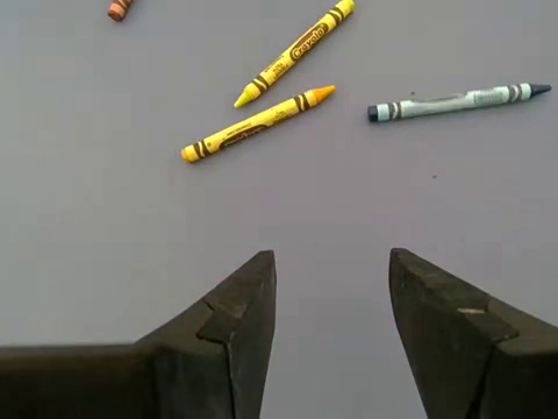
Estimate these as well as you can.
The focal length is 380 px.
Depth comparison of the grey crayon at pixel column 457, row 101 and the spot at column 545, row 318: the farther is the grey crayon at pixel column 457, row 101.
In the real scene, the grey crayon at pixel column 457, row 101 and the spot at column 555, row 59 are separated by 0.06 m, point to point.
From the spot at column 295, row 213 to the spot at column 545, row 318 it is 0.12 m.
The vector from the spot at column 208, row 233 to the spot at column 266, row 20 has a length of 0.13 m.
Of the spot at column 266, row 20 and the spot at column 485, row 94, the lower depth value goes to the spot at column 485, row 94.
